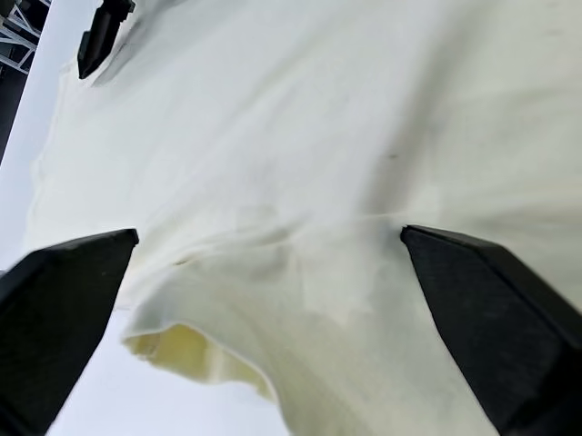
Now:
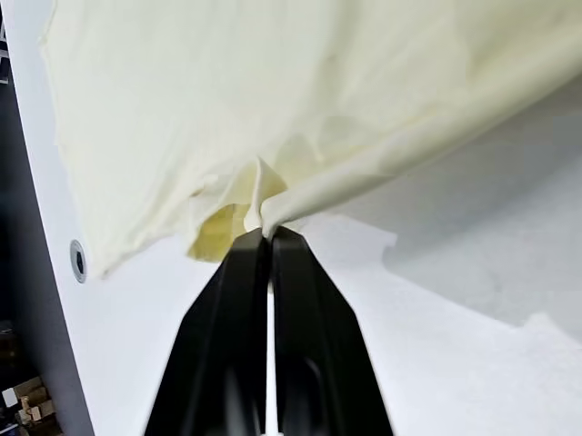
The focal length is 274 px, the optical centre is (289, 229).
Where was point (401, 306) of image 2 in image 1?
out of view
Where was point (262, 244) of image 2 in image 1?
on the gripper
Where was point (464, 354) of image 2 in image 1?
out of view
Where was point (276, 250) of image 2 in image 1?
on the gripper
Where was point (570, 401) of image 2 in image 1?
out of view
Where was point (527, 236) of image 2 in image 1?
out of view
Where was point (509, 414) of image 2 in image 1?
out of view
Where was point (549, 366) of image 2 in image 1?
out of view
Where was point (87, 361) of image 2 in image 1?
out of view
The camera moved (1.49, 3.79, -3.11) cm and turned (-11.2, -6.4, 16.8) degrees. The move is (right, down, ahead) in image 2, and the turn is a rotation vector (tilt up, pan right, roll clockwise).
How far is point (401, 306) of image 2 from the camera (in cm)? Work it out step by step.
Same point in image 1: out of view, so can't triangulate
Depth ≈ 13.7 cm
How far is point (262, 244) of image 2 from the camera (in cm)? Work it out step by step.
Same point in image 1: it moves with the camera, so can't triangulate
Depth ≈ 8.2 cm
